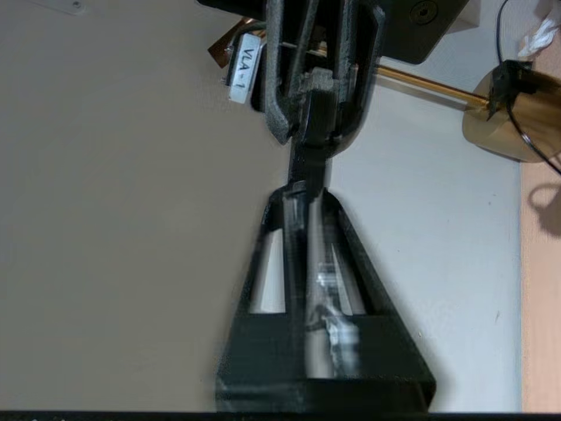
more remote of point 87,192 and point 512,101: point 512,101
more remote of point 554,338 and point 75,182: point 554,338
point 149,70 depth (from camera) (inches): 19.5
